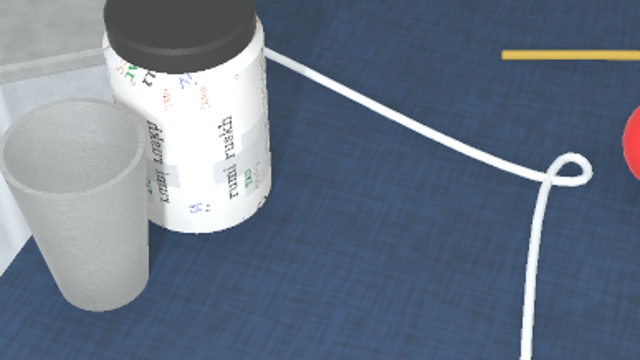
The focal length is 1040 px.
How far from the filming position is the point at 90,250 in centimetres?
50.2

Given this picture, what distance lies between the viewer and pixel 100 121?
0.522 metres

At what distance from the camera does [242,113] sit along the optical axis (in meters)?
0.530

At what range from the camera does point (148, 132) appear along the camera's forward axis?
528mm

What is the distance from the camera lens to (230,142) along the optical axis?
53.7cm

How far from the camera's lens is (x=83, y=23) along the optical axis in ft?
4.987
